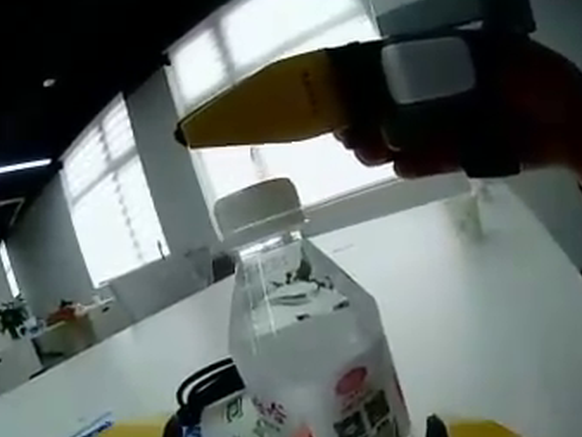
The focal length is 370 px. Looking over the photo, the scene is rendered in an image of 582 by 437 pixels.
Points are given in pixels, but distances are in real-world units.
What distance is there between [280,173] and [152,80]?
1628 millimetres

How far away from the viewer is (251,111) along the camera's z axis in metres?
0.097

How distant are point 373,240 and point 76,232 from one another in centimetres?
452.1

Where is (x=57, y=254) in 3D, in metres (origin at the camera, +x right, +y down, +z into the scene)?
(-3.540, 0.466, 4.715)

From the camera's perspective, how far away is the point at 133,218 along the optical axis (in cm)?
366.6

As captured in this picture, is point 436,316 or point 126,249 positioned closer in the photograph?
point 436,316

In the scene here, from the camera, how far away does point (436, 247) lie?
0.706m

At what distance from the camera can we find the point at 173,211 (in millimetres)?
3289

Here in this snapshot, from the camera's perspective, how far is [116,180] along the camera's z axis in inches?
146.40

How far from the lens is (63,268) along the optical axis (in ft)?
15.431

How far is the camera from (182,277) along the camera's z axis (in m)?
1.826

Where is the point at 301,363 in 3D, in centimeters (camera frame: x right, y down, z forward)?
(0.3, 4.7, 11.2)

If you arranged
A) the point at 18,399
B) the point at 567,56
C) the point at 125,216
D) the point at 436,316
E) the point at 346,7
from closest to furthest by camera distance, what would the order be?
the point at 436,316 < the point at 18,399 < the point at 567,56 < the point at 346,7 < the point at 125,216

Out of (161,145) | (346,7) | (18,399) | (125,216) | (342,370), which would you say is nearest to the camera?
(342,370)

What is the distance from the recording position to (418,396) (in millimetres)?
246

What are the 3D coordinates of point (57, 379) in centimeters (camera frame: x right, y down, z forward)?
(-57.1, 36.7, 68.8)

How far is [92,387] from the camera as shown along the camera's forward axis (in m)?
0.543

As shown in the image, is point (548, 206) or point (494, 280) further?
point (548, 206)

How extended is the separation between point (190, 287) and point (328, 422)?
1821 millimetres

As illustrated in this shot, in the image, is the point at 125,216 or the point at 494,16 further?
the point at 125,216

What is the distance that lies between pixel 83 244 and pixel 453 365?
16.382 feet

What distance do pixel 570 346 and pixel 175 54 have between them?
348.9cm

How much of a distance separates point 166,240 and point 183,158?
0.853 metres
